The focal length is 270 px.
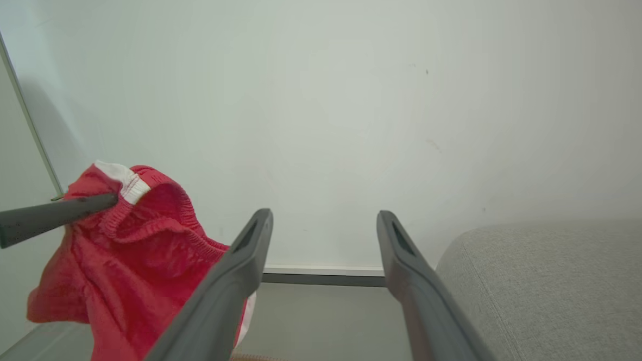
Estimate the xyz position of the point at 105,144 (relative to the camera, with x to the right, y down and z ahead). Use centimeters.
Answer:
(-66.6, -11.1, 82.1)

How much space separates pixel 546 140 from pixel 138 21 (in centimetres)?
101.5

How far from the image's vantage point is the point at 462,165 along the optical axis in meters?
0.63

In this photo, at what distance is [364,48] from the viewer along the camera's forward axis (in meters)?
0.60

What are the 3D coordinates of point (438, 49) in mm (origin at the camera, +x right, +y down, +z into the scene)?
(247, -278, 569)

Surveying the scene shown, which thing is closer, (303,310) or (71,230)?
(71,230)

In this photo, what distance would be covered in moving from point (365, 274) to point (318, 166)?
356 millimetres

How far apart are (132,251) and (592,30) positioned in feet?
2.75

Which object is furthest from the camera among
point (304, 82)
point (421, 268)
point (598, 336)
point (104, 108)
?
point (104, 108)

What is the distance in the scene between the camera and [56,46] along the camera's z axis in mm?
742

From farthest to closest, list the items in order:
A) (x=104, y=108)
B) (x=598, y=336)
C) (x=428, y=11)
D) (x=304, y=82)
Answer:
(x=104, y=108), (x=304, y=82), (x=428, y=11), (x=598, y=336)

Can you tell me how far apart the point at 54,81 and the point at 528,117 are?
1272 mm

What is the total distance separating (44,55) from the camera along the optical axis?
29.87 inches

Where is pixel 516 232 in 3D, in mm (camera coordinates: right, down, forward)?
(306, 81, 394)

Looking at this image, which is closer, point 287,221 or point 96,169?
point 96,169

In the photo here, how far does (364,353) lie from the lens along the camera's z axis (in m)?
0.59

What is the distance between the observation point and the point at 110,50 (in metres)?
0.72

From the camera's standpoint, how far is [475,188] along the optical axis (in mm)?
642

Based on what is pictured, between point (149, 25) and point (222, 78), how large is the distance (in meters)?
0.22

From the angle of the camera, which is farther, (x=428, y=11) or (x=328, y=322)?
(x=328, y=322)

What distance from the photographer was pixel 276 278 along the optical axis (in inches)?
33.49

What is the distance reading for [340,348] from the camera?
1.999 ft
